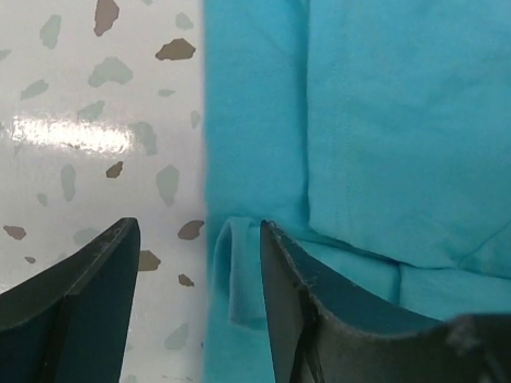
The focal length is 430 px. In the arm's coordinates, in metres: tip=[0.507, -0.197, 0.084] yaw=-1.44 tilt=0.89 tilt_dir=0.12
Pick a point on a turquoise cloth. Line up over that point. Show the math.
Turquoise cloth: pixel (386, 42)
Where the gripper would land: (201, 213)
Offset right in the image ≈ 0.091 m
Offset up in the image ≈ 0.086 m
Image right, in the arm's axes = (cos(yaw), sin(yaw)) = (cos(-1.44), sin(-1.44)) = (0.130, -0.991)
Image up, in the arm's axes = (-sin(yaw), cos(yaw)) = (0.991, 0.130)
Move = offset right · image right + offset up · image up = 0.091 · (0.130, -0.991) + 0.086 · (0.991, 0.130) = (0.097, -0.079) m
Goal = tip + move = (0.507, -0.197) + (0.097, -0.079) = (0.604, -0.276) m
Distance to move = √(0.097² + (-0.079)²) = 0.125 m
Lined up already (within 0.02 m)? 0.125 ≥ 0.02, so no
